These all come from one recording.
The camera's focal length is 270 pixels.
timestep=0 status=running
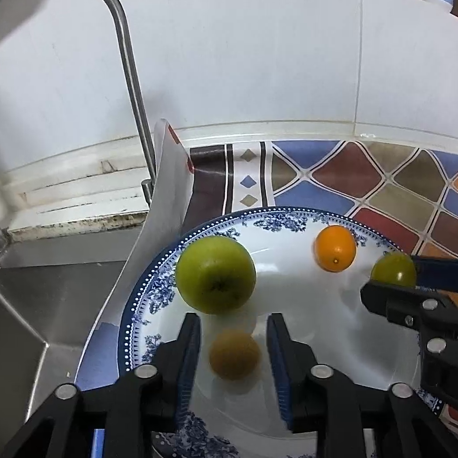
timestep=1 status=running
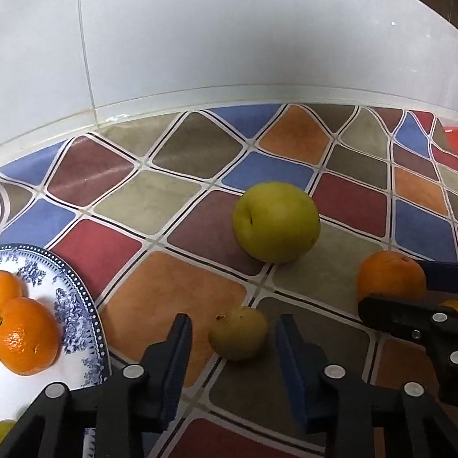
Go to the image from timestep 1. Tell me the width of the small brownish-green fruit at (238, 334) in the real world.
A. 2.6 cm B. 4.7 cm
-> A
